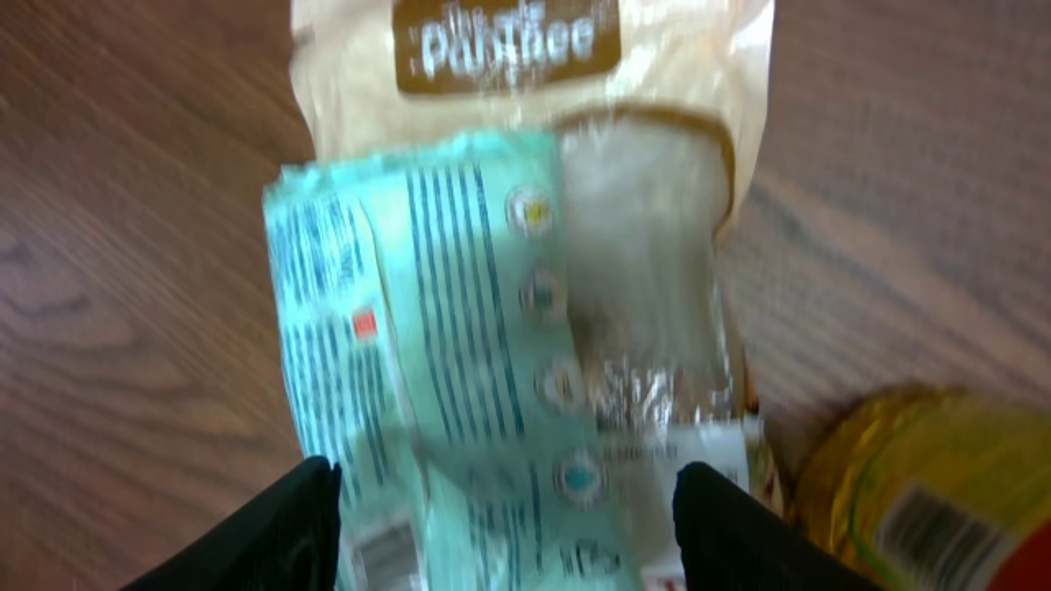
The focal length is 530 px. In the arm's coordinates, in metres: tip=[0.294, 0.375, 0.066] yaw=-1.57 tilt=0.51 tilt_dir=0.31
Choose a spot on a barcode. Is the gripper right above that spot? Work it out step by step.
Barcode: pixel (943, 544)
Spot straight below the gripper: (561, 416)
Error right in the picture ≈ 0.074 m
Error up in the picture ≈ -0.010 m
Picture right, in the arm's axes = (cos(yaw), sin(yaw)) = (cos(-1.57), sin(-1.57)) = (0.001, -1.000)
Picture up, in the arm's axes = (-sin(yaw), cos(yaw)) = (1.000, 0.001)
Move = error right * picture right + error up * picture up = 0.074 * (0.001, -1.000) + (-0.010) * (1.000, 0.001) = (-0.010, -0.074) m
Goal = tip + move = (0.294, 0.375) + (-0.010, -0.074) = (0.284, 0.301) m
Length of the move = sqrt((-0.010)^2 + (-0.074)^2) = 0.075 m
Lined up (within 0.02 m)? 0.075 >= 0.02, so no
